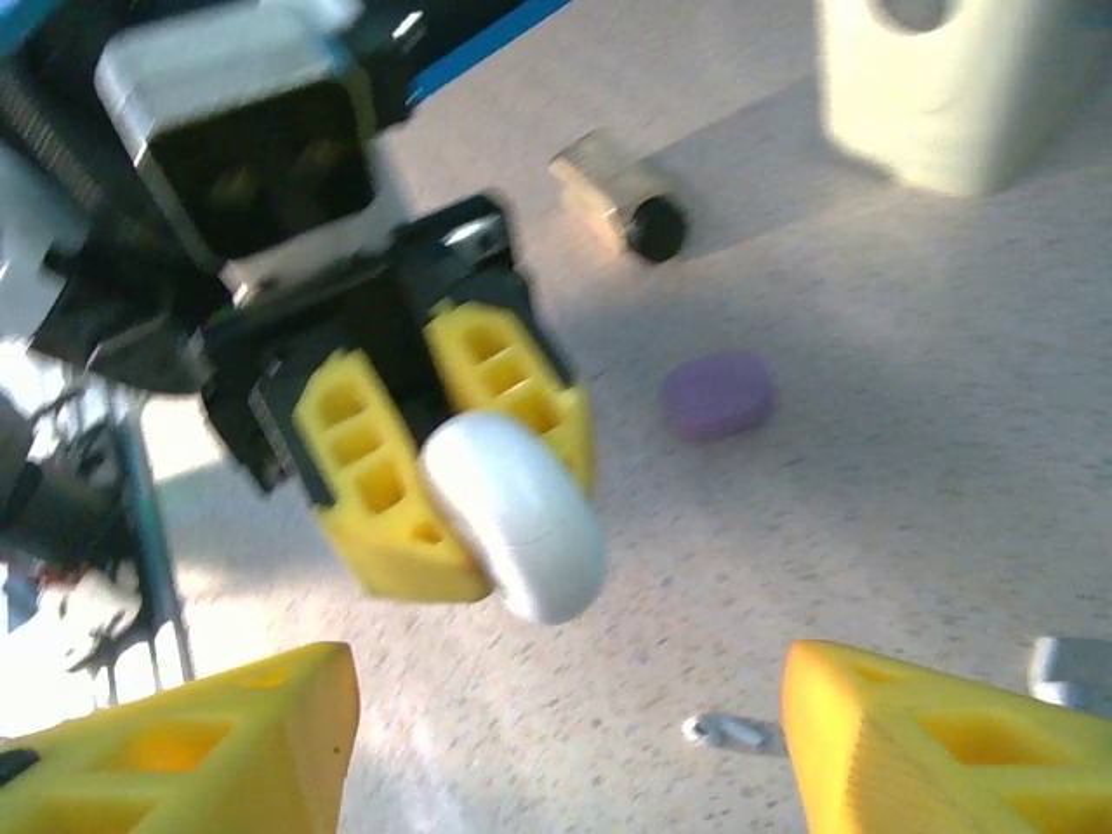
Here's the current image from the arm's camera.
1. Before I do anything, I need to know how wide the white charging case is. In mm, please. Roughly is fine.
25 mm
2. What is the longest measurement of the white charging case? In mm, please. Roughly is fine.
47 mm
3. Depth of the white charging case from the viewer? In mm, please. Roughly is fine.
127 mm
